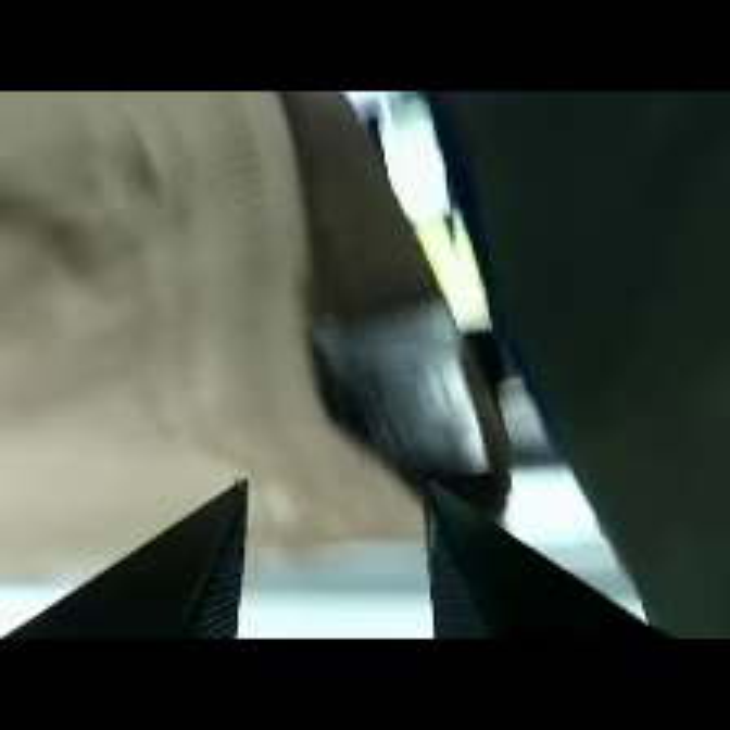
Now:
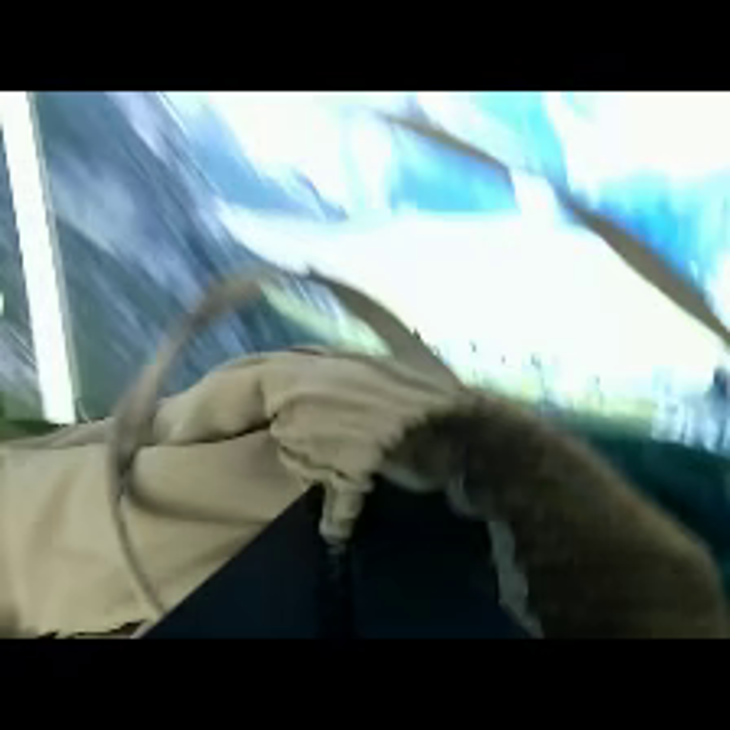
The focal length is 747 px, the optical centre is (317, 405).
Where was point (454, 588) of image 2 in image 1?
on the gripper
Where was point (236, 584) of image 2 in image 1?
on the gripper
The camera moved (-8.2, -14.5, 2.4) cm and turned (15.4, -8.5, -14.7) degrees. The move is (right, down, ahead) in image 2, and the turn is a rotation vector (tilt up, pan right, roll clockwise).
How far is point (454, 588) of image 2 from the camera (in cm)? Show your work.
Match in image 1: it moves with the camera, so can't triangulate
Estimated depth: about 11.5 cm
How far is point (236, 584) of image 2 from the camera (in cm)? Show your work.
Match in image 1: it moves with the camera, so can't triangulate
Estimated depth: about 11.4 cm
